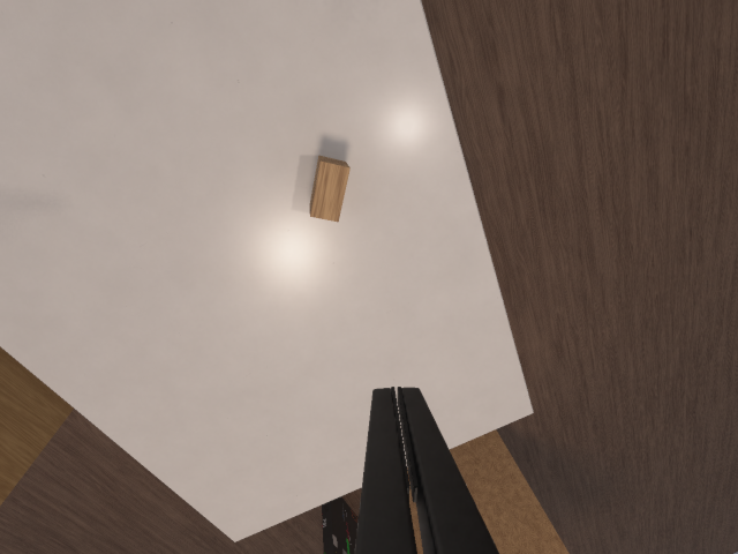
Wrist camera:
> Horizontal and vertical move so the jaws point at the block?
0.036 m to the left, 0.008 m up
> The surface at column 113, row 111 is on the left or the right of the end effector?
left
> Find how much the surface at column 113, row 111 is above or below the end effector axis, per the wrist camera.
0.079 m up
